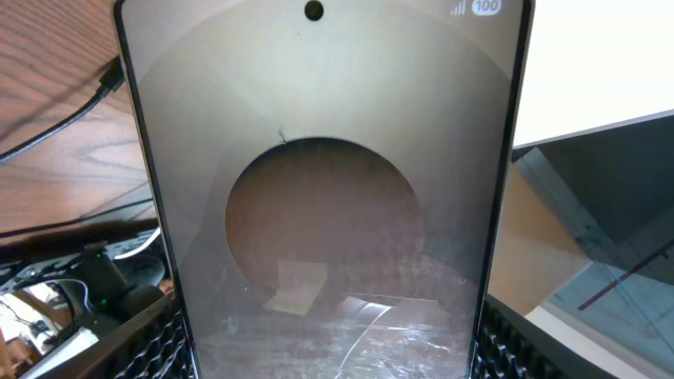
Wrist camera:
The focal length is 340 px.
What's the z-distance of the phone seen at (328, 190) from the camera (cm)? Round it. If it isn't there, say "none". 8 centimeters
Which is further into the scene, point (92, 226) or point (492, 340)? point (92, 226)
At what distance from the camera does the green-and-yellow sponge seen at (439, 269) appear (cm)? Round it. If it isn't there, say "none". none
